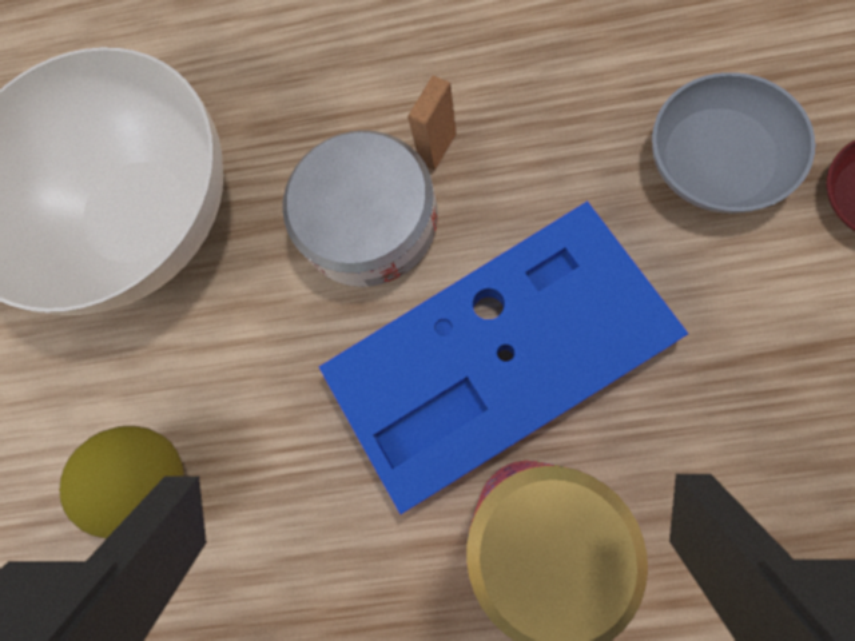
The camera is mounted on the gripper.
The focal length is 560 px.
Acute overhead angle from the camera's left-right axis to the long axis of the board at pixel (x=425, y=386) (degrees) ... 31°
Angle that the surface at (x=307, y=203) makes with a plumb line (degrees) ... 90°
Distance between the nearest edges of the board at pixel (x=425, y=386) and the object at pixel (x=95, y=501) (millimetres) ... 86 mm
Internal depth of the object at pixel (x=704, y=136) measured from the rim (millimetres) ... 17 mm
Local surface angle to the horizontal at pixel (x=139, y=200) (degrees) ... 0°
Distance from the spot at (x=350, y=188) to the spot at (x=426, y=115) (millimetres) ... 56 mm
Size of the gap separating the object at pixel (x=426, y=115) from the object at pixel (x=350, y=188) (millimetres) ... 5 mm
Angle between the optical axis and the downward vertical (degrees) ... 15°
